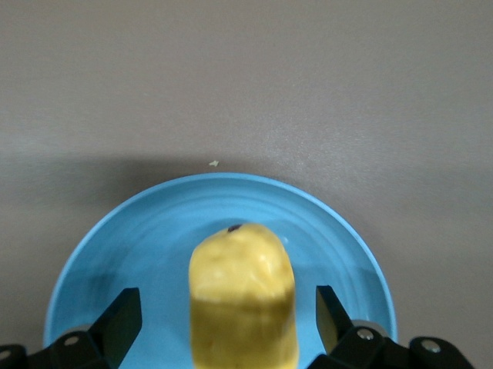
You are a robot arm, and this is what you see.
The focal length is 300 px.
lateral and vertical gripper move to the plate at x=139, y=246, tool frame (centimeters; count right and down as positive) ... (-5.4, -2.1)
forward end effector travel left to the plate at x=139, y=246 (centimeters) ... 1.7
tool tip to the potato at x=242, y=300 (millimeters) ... 17
